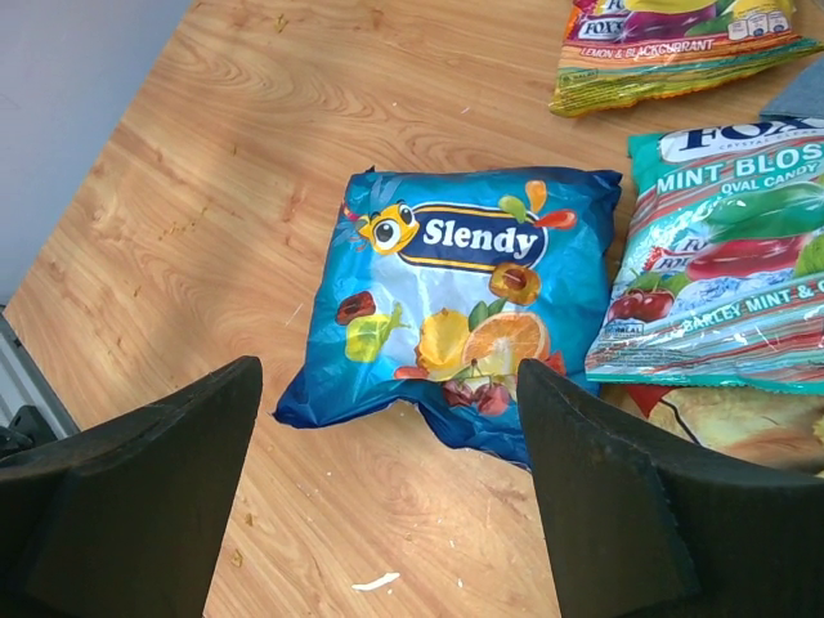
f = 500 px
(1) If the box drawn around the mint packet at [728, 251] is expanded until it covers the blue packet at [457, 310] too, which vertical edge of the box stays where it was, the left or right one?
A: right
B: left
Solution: A: right
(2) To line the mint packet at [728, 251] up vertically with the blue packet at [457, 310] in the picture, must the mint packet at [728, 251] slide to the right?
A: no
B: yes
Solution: A: no
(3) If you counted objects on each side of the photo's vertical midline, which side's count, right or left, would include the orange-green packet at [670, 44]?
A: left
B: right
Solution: B: right
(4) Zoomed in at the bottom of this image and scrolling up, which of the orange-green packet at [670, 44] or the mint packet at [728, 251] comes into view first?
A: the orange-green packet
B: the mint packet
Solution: B: the mint packet
